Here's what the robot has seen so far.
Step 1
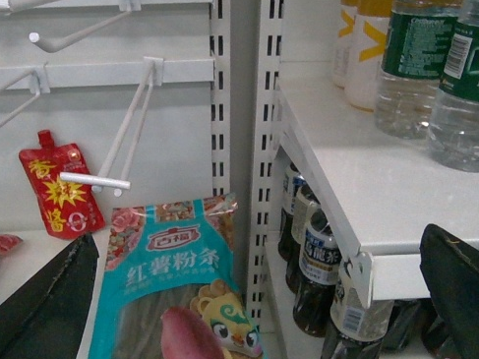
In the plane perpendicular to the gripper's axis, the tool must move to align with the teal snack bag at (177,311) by 2.1 inches left and 11.6 inches down.
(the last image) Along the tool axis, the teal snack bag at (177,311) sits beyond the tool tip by 8.6 inches.
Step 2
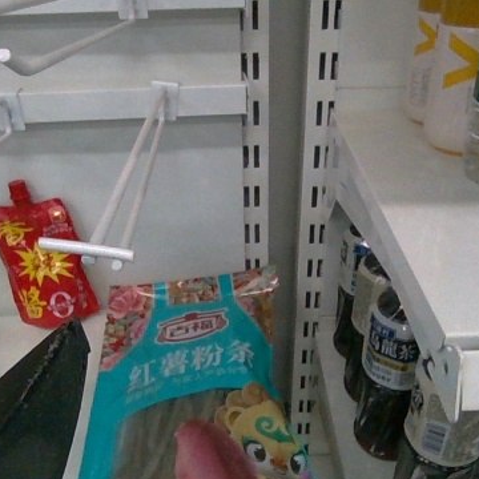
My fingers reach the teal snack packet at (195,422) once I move 2.2 inches left, 11.5 inches down and 8.7 inches forward.
